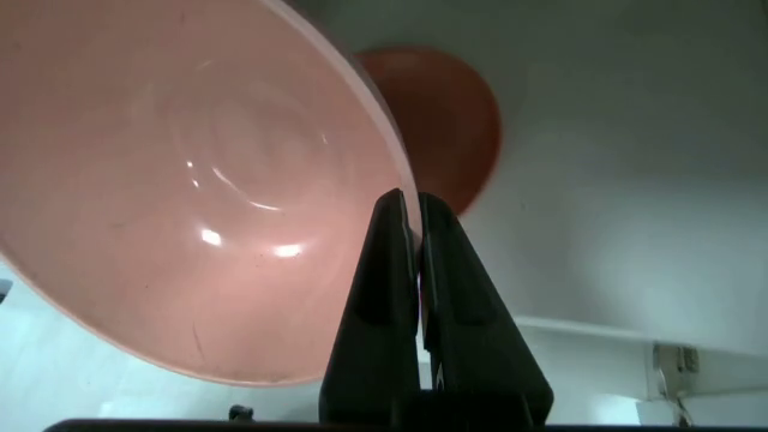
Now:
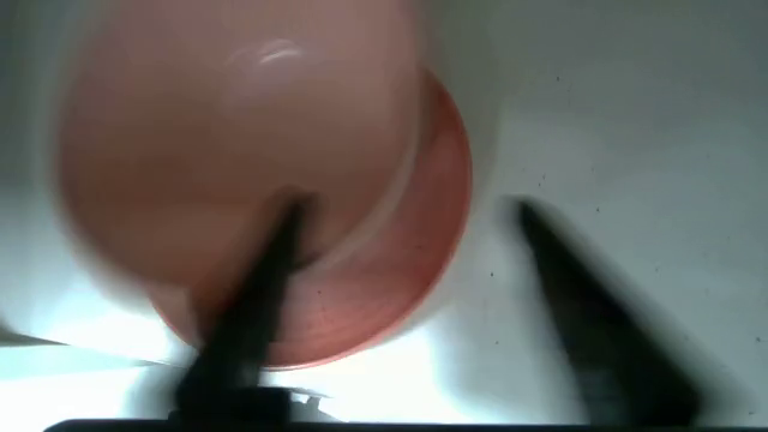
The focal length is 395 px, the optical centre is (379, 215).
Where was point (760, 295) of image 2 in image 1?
[742, 212]
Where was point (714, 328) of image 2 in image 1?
[706, 237]
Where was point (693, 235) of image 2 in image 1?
[685, 175]
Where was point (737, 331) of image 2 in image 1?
[726, 239]
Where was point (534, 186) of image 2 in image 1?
[554, 149]
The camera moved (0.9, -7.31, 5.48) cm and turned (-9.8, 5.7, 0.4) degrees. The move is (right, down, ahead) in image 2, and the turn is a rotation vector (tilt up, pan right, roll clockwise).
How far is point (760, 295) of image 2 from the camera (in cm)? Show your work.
Match in image 1: (742, 212)
Lens distortion: small
With the camera's turn undone = (742, 212) rotated by (9.8, -5.7, -0.4) degrees = (680, 144)
Shift in y = 144 − 295 = -151 px
Pixels from centre = 144 − 215 = -71 px
Depth = (focal length × move down − pixels from centre × move ahead) / shift = (395 × (-7.31) − (-71) × 5.48) / (-151) = (-2887.45 − (-389.08)) / (-151) = -2498.37 / (-151) = 16.5 cm
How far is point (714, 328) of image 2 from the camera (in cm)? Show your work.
Match in image 1: (706, 237)
Lens distortion: small
With the camera's turn undone = (706, 237) rotated by (9.8, -5.7, -0.4) degrees = (646, 168)
Shift in y = 168 − 328 = -160 px
Pixels from centre = 168 − 215 = -47 px
Depth = (focal length × move down − pixels from centre × move ahead) / shift = (395 × (-7.31) − (-47) × 5.48) / (-160) = (-2887.45 − (-257.56)) / (-160) = -2629.89 / (-160) = 16.4 cm
